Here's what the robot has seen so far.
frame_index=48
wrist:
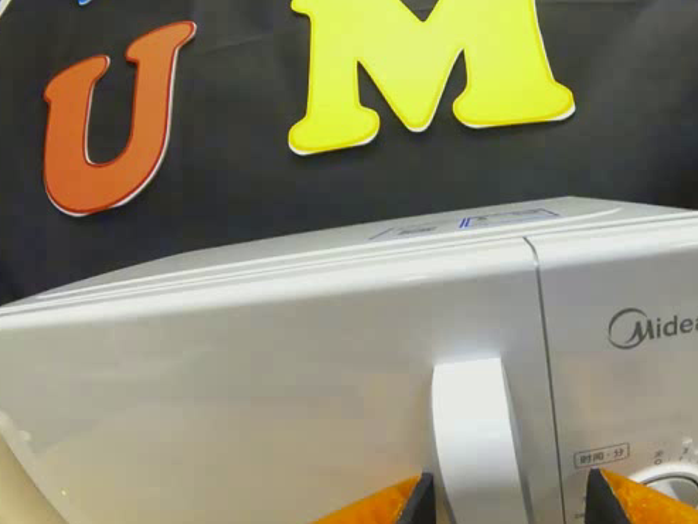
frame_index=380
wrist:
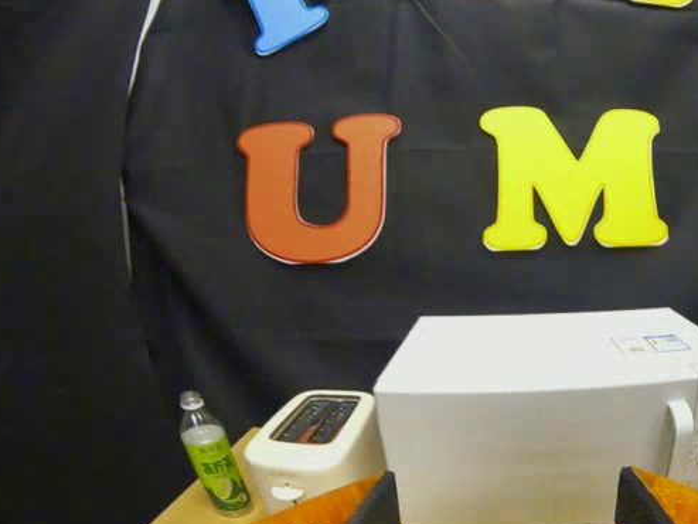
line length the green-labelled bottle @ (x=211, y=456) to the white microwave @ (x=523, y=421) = 0.377 m
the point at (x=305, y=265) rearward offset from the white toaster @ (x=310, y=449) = 0.344 m
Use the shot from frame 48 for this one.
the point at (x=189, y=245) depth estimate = 0.549 m
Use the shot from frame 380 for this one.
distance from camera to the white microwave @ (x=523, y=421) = 0.370 m
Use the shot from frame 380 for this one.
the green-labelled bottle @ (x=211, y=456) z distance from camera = 0.500 m
